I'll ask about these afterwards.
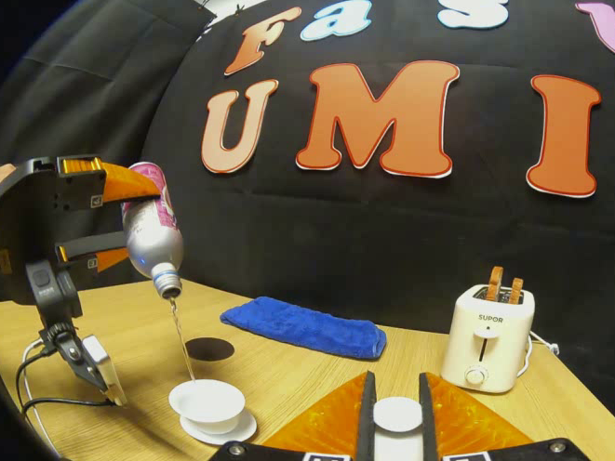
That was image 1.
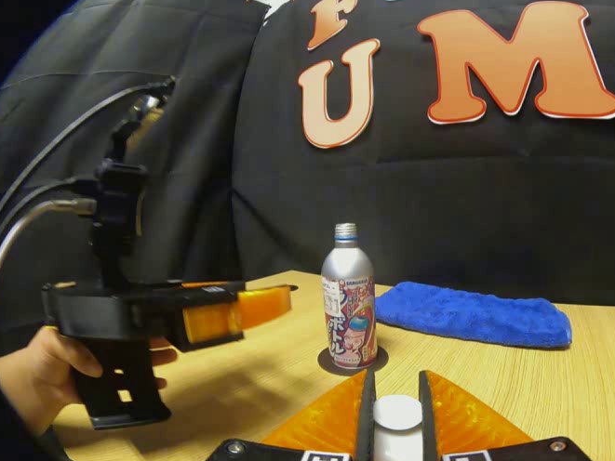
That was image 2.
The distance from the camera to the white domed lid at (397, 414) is 3.9 inches.
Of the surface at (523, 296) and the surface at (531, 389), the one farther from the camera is the surface at (523, 296).
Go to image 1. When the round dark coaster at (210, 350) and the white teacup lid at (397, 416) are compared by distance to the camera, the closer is the white teacup lid.
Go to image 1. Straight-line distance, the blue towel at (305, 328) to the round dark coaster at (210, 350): 7.9 inches.
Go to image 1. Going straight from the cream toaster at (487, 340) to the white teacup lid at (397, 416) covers 11.5 inches.
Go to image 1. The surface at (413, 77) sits 20.4 inches from the camera.
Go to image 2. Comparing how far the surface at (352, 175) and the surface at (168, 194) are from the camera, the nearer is the surface at (352, 175).
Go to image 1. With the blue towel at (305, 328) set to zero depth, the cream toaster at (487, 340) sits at -10.3 inches.
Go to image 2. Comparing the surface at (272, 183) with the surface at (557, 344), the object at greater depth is the surface at (272, 183).
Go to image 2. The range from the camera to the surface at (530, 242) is 15.3 inches.
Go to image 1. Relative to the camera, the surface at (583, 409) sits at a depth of 7.4 inches.
